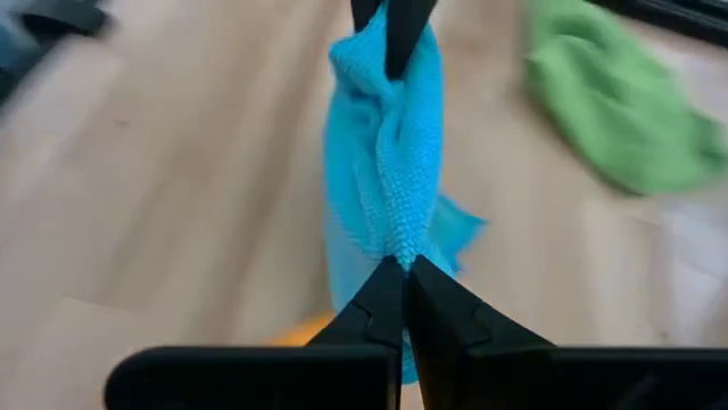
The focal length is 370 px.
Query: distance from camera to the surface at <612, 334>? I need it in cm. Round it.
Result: 25 cm
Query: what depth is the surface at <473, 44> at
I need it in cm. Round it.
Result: 37 cm
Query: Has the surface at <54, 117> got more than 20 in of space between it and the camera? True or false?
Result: false
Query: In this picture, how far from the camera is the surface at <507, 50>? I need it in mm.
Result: 378 mm
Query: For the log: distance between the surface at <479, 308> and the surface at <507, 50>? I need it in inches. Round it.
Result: 15 in
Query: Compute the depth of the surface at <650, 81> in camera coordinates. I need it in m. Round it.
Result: 0.37 m
